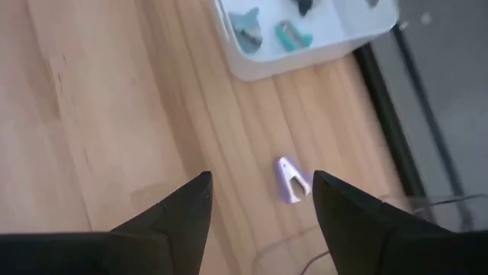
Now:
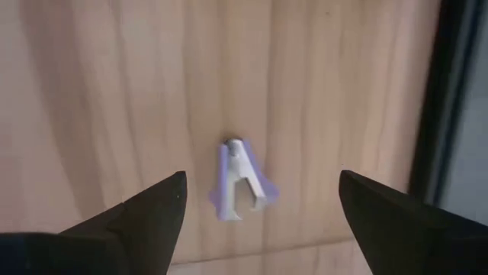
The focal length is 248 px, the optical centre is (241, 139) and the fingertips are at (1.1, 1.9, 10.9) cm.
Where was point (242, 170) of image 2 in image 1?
[291, 173]
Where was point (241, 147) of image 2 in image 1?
[286, 161]
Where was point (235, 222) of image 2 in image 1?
[297, 203]
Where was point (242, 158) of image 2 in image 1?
[289, 166]
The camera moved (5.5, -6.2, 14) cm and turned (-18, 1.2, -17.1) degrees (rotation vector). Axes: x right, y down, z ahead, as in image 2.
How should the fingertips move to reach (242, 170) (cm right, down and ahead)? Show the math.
In image 1: (291, 173)
Lens distortion: small
With the camera's turn undone = (291, 173) rotated by (18, -1.2, 17.1) degrees = (285, 108)
Shift in y = 108 - 170 = -62 px
Pixels from centre = 108 - 139 = -31 px
Depth = (focal length * move down - pixels from centre * move ahead) / shift = (248 * (-6.2) - (-31) * 14) / (-62) = (-1537.6 - (-434)) / (-62) = -1103.6 / (-62) = 17.8 cm
Right of the camera = (x - centre x) * depth / focal length = (242 - 241) * 17.8 / 248 = 0.1 cm
Down from the camera = (y - centre y) * depth / focal length = (170 - 139) * 17.8 / 248 = 2.2 cm
From the fingertips = (right, down, depth) - fingertips = (0.1, 2.2, 17.8) - (1.1, 1.9, 10.9) = (-1.0, 0.3, 6.9) cm
Is that point where the fingertips would close? no
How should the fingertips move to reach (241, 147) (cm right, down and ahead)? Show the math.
In image 1: (286, 161)
Lens distortion: small
With the camera's turn undone = (286, 161) rotated by (18, -1.2, 17.1) degrees = (284, 95)
Shift in y = 95 - 147 = -52 px
Pixels from centre = 95 - 139 = -44 px
Depth = (focal length * move down - pixels from centre * move ahead) / shift = (248 * (-6.2) - (-44) * 14) / (-52) = (-1537.6 - (-616)) / (-52) = -921.6 / (-52) = 17.7 cm
Right of the camera = (x - centre x) * depth / focal length = (241 - 241) * 17.7 / 248 = 0.0 cm
Down from the camera = (y - centre y) * depth / focal length = (147 - 139) * 17.7 / 248 = 0.6 cm
From the fingertips = (right, down, depth) - fingertips = (0.0, 0.6, 17.7) - (1.1, 1.9, 10.9) = (-1.1, -1.3, 6.8) cm
Is that point where the fingertips would close? no
